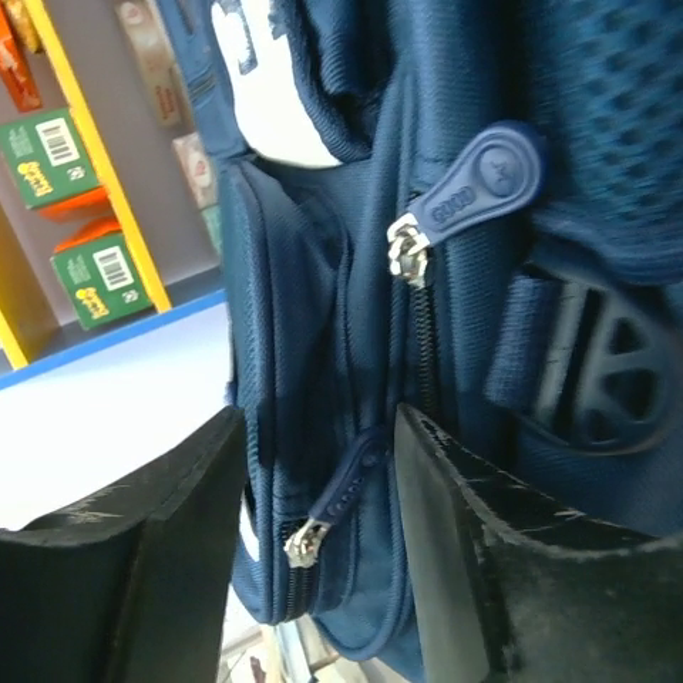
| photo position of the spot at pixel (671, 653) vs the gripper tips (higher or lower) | lower |
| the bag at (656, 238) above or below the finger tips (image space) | above |
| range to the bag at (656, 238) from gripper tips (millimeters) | 92 |
